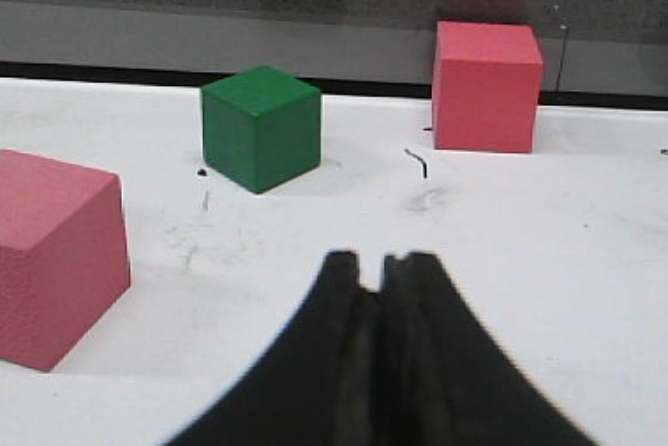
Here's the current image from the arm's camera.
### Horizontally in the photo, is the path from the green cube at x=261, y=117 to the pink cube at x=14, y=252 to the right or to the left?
left

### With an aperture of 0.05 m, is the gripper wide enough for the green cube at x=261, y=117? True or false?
false

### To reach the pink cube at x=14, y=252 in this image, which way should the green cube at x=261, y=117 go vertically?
down

